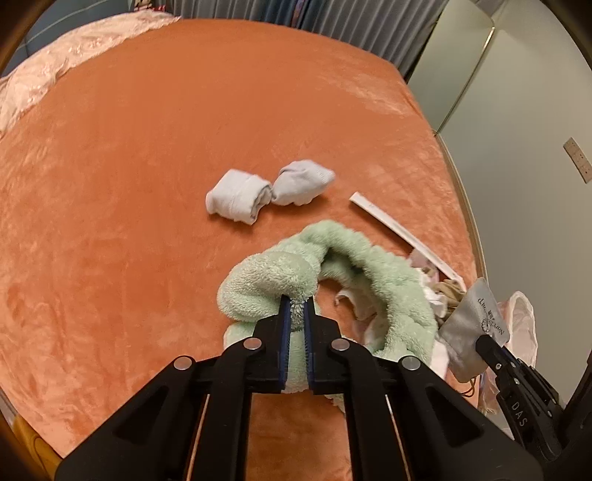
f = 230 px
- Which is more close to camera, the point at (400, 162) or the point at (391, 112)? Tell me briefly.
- The point at (400, 162) is closer to the camera.
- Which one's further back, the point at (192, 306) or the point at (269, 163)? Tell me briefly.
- The point at (269, 163), it's more distant.
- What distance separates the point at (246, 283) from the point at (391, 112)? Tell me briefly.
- About 59.8 centimetres.
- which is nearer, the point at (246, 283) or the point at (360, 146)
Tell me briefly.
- Going with the point at (246, 283).
